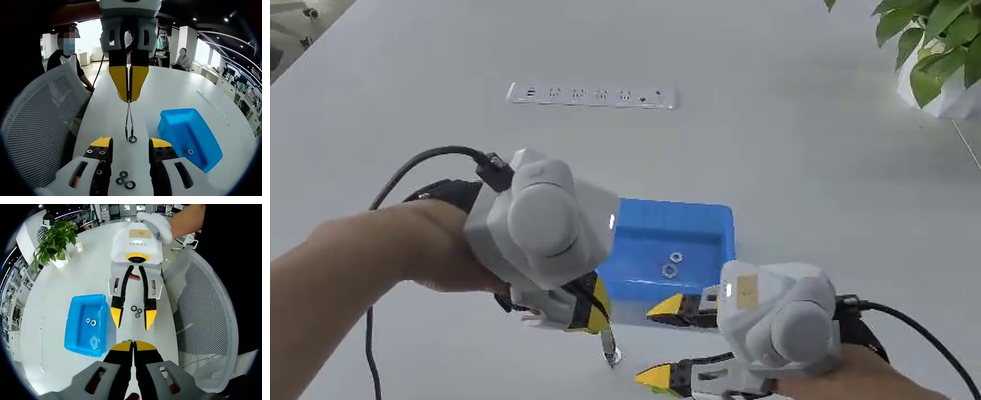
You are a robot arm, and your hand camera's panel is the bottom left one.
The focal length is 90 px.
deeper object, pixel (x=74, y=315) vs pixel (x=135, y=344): pixel (x=74, y=315)
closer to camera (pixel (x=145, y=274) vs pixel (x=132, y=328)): pixel (x=145, y=274)
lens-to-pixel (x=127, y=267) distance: 145 mm
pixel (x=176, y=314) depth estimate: 268 mm
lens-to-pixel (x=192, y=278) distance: 212 mm
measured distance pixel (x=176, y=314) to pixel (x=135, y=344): 225 mm
